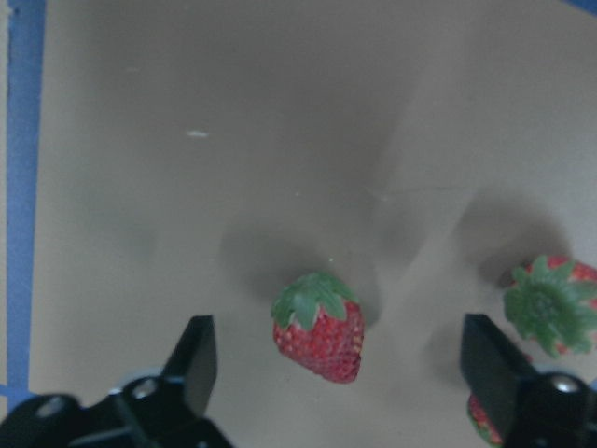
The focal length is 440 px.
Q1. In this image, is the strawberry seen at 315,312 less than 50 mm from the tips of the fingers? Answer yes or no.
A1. yes

